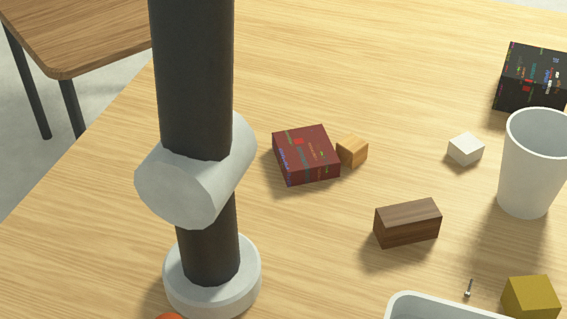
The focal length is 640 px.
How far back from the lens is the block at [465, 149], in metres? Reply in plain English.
The picture puts the block at [465, 149] at a depth of 0.846 metres.
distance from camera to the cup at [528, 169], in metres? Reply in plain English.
The cup at [528, 169] sits 0.722 metres from the camera.
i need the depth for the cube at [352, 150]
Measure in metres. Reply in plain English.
From the lens, the cube at [352, 150] is about 0.833 metres away.
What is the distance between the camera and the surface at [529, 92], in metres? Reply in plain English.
From the viewpoint of this photo, the surface at [529, 92] is 0.897 metres away.
